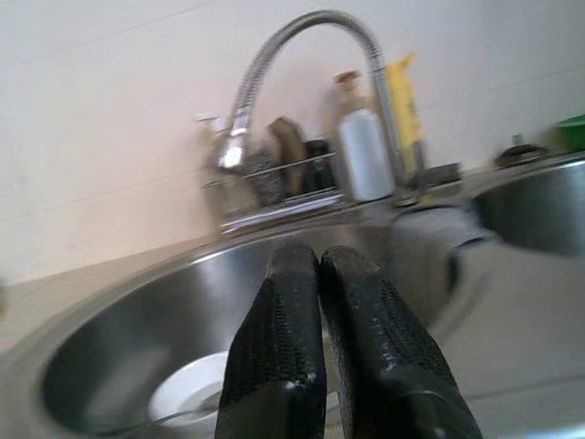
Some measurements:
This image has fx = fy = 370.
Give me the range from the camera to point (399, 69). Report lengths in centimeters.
The camera is 54.6 centimeters from point (399, 69).
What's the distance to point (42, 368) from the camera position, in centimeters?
29.9 centimeters.
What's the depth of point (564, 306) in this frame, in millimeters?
Close to 201 millimeters.
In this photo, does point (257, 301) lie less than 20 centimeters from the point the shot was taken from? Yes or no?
Yes.
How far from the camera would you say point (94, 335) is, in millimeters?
I'd say 386 millimeters.
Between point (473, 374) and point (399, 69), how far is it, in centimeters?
Around 48.6 centimeters.
